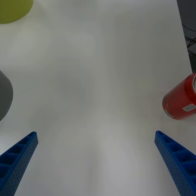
Which one is more in the foreground, the point at (27, 83) or the can at (181, 99)?
the can at (181, 99)
what is distance between the point at (144, 83) and the can at (181, 99)
Use centimetres.
11.8 centimetres
Judging from the image, how far is the point at (28, 128) from the point at (100, 144) in centimetres?
16.2 centimetres
Depth of the point at (139, 175) from the viewer in centimetres?
32.4 centimetres
Could you estimate how far the point at (144, 83) is from the camera in centimetres?
38.6 centimetres
